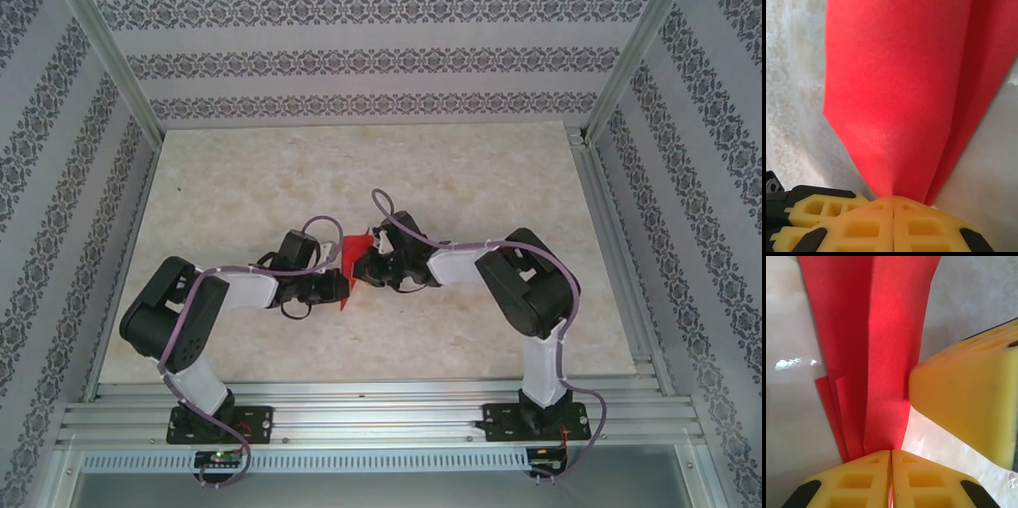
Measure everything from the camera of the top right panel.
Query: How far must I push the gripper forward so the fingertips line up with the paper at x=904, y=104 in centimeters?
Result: 0.9
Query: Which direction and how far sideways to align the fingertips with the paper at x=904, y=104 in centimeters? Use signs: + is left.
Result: -0.4
